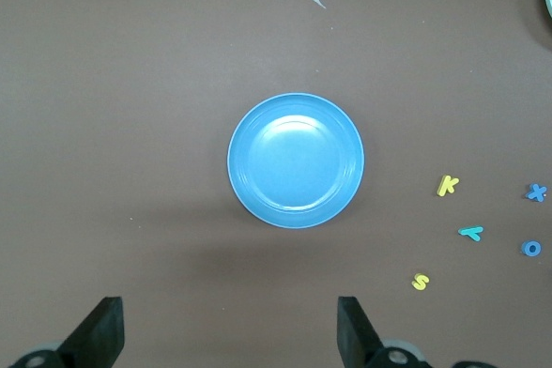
Gripper needs to face the blue plate at (296, 154). What's the shift across and up/down in inches? Return JSON. Positive means right and up.
Answer:
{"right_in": 2.8, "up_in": 1.9}
Estimate the camera's range to the blue plate at (296, 154). In inches, please. Return JSON.
Answer:
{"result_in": 21.5}
